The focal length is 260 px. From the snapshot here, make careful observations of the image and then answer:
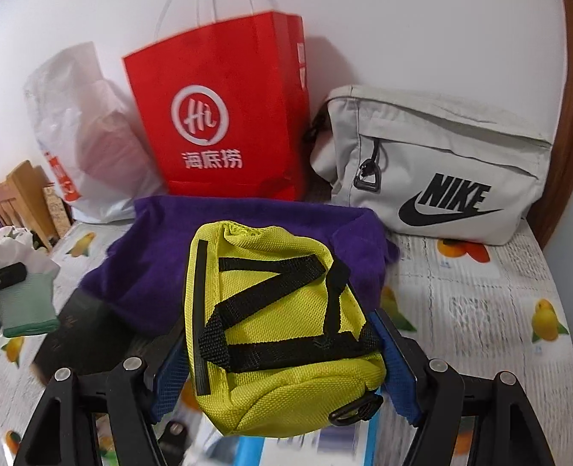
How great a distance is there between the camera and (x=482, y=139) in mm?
238

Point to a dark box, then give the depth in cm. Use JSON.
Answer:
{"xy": [80, 336], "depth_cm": 18.2}

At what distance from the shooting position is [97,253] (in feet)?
1.188

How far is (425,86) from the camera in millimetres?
317

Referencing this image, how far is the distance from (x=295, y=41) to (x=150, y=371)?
13.78 inches

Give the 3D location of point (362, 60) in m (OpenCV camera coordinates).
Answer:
(0.112, -0.257, 0.318)

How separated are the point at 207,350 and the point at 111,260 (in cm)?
29.3

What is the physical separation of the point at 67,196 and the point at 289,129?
1.337 ft

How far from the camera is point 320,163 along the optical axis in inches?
13.40

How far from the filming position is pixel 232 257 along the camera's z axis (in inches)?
4.29

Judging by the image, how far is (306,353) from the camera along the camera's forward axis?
0.082 metres

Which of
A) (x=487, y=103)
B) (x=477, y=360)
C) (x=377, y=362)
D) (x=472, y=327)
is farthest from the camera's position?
(x=487, y=103)

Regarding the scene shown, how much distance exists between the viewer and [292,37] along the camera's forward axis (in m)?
0.256

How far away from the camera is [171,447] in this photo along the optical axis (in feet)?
0.497

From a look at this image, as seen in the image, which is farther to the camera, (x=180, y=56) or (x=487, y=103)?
(x=487, y=103)

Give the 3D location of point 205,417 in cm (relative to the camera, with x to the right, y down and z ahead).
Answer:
(-7.3, 16.4, 18.4)

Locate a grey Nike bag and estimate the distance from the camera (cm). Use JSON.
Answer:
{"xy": [438, 170], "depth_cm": 25.9}

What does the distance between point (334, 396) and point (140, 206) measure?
402 mm
